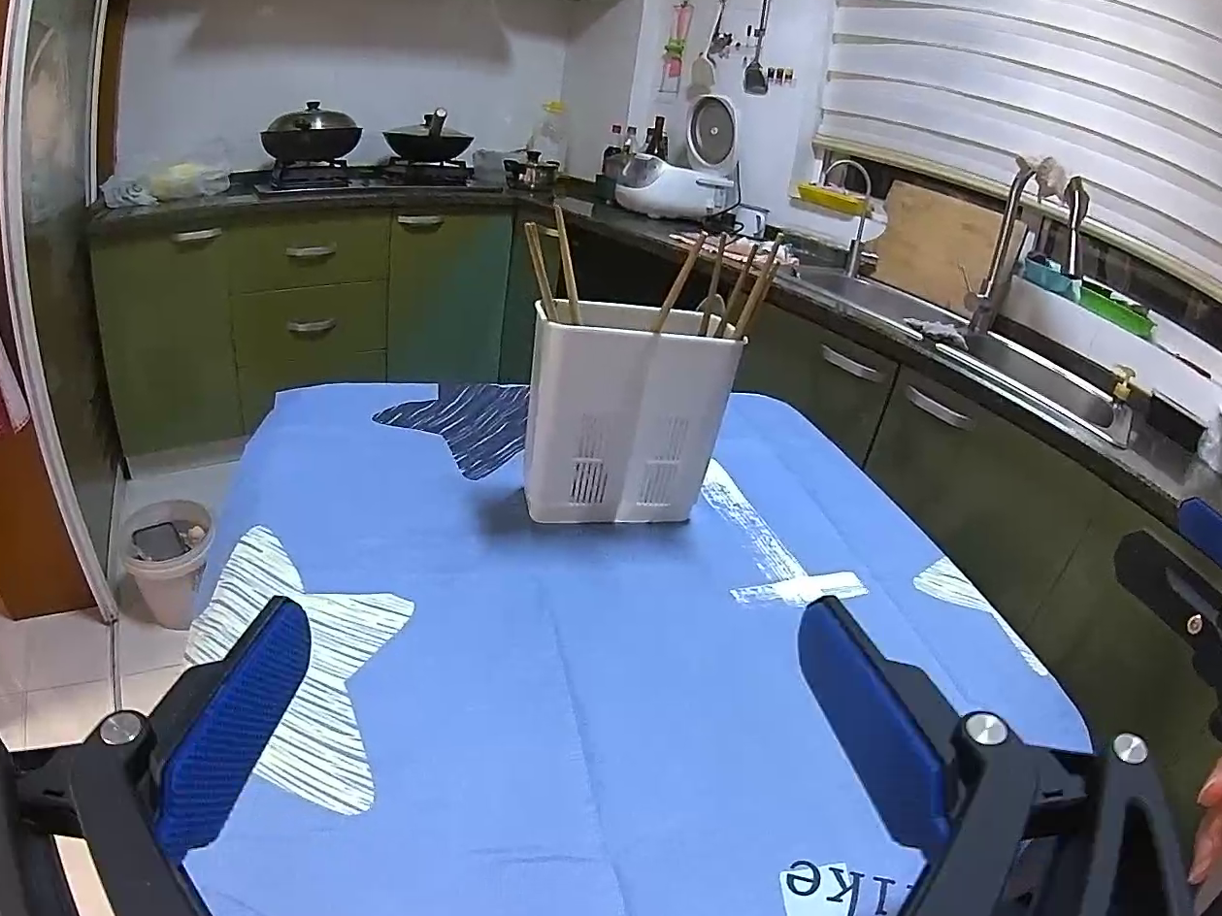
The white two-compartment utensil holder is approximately 14.1 cm in width.
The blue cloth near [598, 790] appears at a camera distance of 25.9 cm.
